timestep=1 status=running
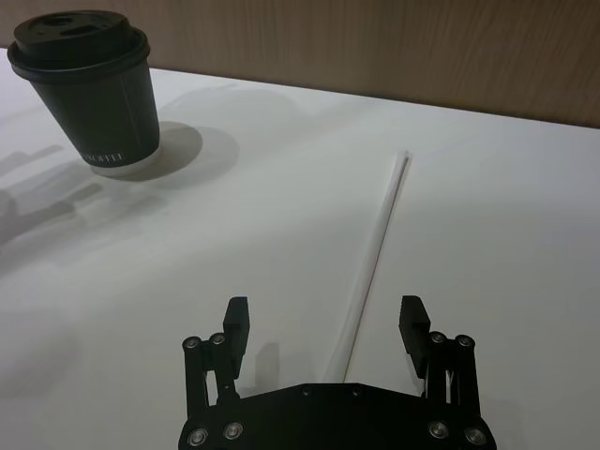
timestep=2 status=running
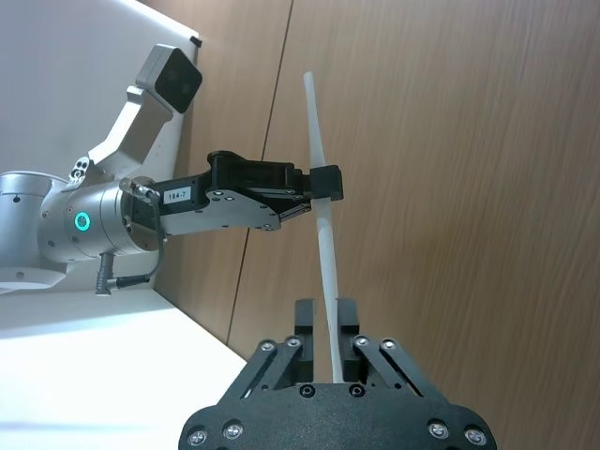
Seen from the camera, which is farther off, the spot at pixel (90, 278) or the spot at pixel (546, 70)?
The spot at pixel (90, 278)
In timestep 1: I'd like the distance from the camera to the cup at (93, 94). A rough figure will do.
247 millimetres
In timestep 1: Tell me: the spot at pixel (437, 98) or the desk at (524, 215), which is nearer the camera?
The desk at (524, 215)
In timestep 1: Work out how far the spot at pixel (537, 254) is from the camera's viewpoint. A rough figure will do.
254 millimetres
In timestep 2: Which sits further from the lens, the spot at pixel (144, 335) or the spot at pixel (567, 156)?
The spot at pixel (144, 335)
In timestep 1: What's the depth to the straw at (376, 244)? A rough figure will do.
260 millimetres
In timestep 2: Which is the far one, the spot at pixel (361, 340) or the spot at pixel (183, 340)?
The spot at pixel (183, 340)
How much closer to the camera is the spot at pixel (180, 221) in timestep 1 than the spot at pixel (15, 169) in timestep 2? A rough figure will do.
437 millimetres
